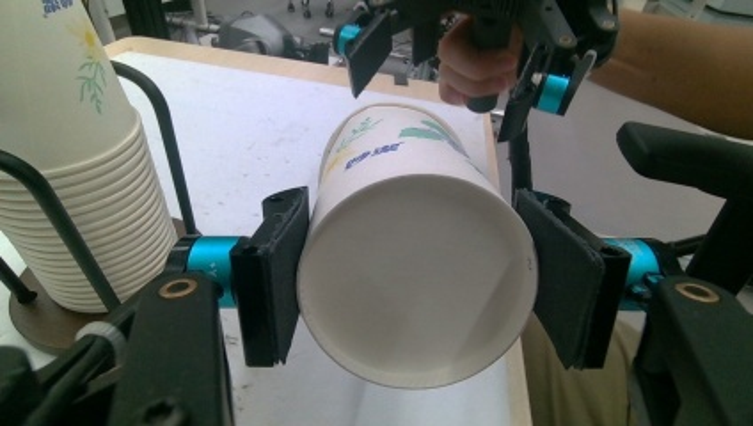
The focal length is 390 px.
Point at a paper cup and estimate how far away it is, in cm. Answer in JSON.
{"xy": [416, 268], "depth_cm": 8.2}
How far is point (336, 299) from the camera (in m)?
0.084
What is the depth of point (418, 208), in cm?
7.7
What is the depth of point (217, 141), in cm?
38.3
